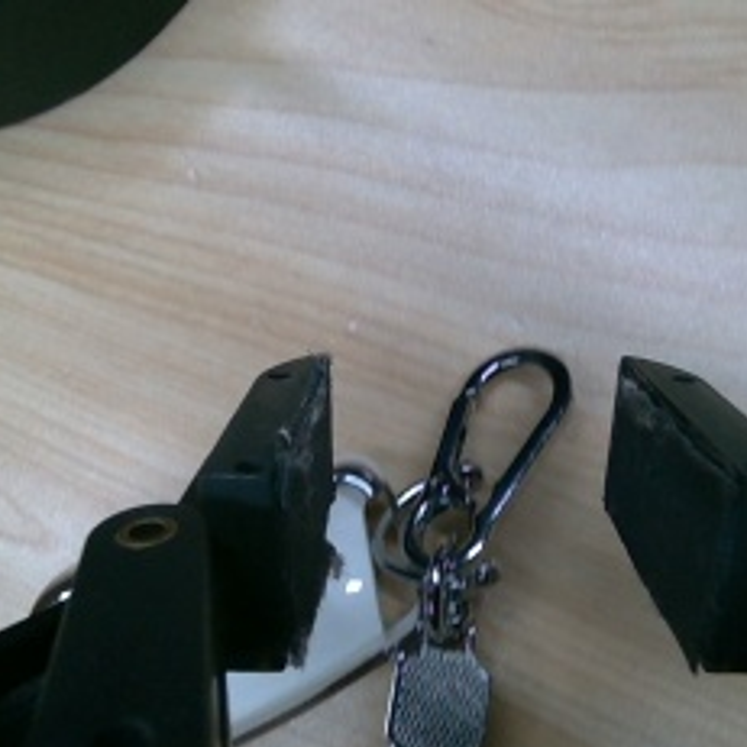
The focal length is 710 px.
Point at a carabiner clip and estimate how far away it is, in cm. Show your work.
Location: (447, 493)
Endpoints: (416, 560), (543, 353)
Size in pixels = √((543 − 416)² + (560 − 353)²) = 243 px
Physical size ≈ 4.5 cm
Depth = focal length × physical size ÷ size in pixels = 710 × 4.5 ÷ 243 = 13.1 cm
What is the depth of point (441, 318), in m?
0.14
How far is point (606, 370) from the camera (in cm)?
13.6
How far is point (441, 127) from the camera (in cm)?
14.5
